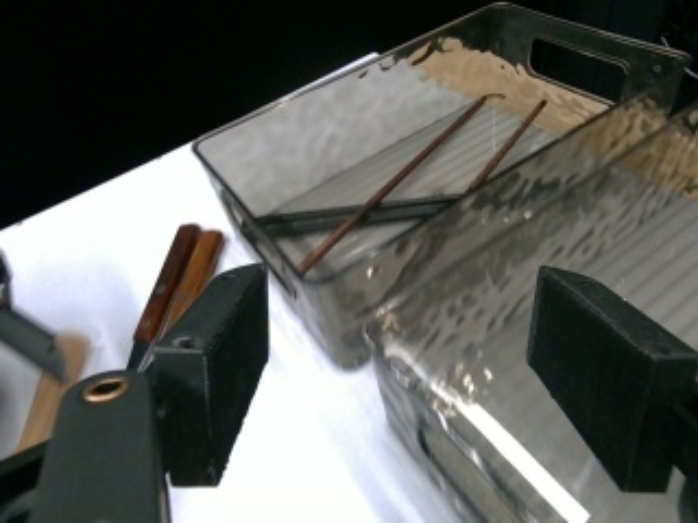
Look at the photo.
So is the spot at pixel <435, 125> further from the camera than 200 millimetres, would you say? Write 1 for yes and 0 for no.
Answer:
1
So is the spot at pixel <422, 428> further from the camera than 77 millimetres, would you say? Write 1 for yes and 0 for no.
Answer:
1
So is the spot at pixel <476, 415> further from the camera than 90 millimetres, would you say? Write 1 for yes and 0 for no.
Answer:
1
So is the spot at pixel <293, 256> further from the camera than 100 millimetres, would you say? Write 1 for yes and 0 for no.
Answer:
1
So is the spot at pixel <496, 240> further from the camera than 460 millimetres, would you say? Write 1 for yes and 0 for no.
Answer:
0
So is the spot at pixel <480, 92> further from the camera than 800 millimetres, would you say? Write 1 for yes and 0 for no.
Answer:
0
